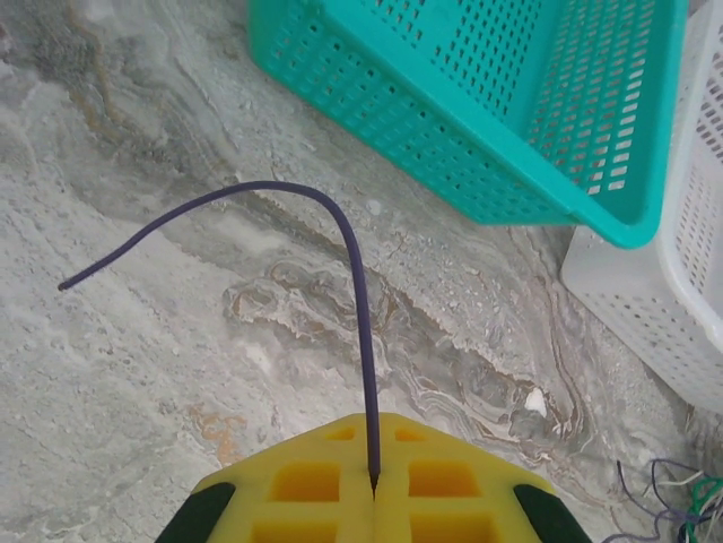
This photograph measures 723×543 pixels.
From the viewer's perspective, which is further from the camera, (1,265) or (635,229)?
(635,229)

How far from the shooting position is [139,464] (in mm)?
194

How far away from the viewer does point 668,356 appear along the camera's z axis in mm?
329

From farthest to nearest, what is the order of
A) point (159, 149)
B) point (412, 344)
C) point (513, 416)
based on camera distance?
point (513, 416), point (412, 344), point (159, 149)

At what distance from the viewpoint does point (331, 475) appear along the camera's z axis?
7.1 centimetres

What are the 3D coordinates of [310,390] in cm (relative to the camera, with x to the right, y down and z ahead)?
(-3.0, 6.3, 23.7)

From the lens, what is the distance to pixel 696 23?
0.342 meters

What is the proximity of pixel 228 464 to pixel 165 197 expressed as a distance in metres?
0.134

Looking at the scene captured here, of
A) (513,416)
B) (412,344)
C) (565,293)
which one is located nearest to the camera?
(412,344)

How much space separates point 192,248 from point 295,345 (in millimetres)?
73

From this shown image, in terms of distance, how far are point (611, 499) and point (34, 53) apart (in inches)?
17.81

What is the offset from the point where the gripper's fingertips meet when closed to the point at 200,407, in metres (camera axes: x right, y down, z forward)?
(-0.080, 0.029, 0.117)

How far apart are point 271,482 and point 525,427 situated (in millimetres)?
278

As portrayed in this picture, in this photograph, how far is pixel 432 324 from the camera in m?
0.282

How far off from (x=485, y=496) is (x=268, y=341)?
0.601ft

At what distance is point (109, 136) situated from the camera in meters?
0.213

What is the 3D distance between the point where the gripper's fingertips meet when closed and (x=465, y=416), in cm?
20.6

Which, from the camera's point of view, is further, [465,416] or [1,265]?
[465,416]

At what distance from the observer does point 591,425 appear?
1.096ft

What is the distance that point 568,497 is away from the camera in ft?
1.015

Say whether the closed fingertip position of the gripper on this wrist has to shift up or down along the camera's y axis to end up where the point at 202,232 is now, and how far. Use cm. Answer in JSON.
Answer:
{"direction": "up", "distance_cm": 5.5}

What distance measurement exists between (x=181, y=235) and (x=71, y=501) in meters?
0.123

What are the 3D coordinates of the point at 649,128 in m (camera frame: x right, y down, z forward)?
(0.167, -0.085, 0.260)

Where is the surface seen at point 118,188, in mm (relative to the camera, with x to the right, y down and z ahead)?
(-119, -40, 211)

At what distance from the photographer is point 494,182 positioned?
0.240 metres

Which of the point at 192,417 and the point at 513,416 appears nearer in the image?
the point at 192,417

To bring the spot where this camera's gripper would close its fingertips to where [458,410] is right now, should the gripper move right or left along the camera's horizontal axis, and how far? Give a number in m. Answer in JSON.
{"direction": "right", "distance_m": 0.056}
